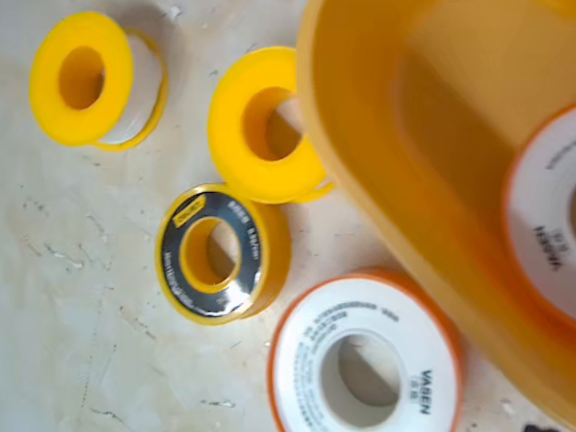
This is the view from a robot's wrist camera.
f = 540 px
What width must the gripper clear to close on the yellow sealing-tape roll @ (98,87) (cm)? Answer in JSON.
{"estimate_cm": 6.2}
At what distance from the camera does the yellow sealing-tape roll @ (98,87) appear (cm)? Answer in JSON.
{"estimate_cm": 25.8}
